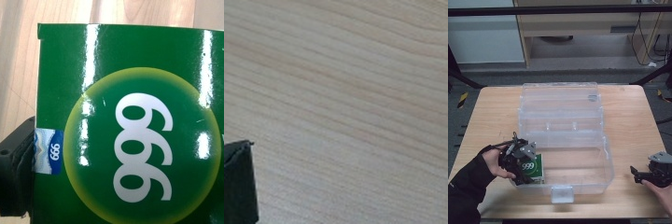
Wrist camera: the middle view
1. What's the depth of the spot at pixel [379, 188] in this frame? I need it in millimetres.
128 mm
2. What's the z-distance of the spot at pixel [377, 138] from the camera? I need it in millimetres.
140 mm
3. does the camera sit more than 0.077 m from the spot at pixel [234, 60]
Yes
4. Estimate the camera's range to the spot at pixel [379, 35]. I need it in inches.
6.8 in
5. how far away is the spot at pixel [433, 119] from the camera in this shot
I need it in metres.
0.144 m
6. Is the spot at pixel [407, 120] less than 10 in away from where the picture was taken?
Yes
